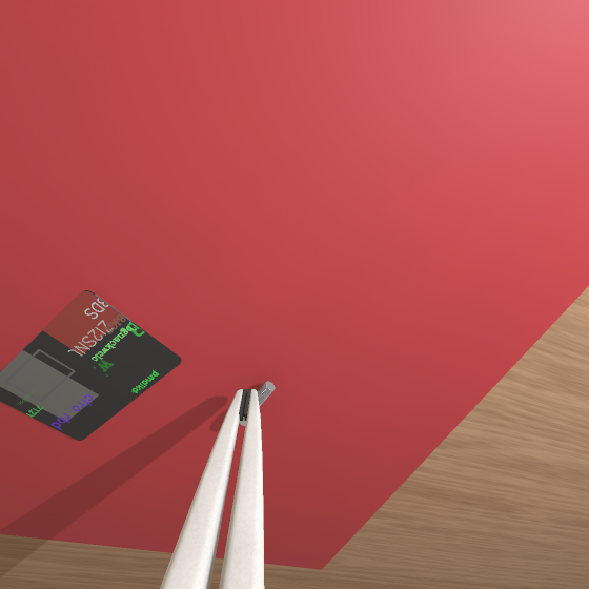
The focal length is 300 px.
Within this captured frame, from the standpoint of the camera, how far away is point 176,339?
146 mm

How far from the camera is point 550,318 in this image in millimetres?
157

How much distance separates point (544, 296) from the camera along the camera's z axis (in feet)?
0.494

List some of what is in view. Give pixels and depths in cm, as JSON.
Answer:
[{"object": "card", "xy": [84, 368], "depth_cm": 14.9}]

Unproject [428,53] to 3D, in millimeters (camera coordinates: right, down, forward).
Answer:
(45, -81, 101)

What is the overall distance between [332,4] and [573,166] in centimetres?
11.1

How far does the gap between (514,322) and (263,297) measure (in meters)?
0.130

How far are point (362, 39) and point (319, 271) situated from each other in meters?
0.082

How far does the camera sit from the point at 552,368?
0.176 m

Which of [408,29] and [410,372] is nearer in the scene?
[408,29]

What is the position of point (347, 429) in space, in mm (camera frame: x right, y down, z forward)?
(33, 83, 186)

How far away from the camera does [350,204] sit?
122 millimetres

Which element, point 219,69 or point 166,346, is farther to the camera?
point 166,346

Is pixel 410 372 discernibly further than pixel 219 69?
Yes

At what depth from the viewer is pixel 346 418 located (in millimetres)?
181

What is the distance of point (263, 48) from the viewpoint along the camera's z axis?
0.097 metres

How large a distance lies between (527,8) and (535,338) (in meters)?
0.144

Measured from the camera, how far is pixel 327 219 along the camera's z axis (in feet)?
0.409
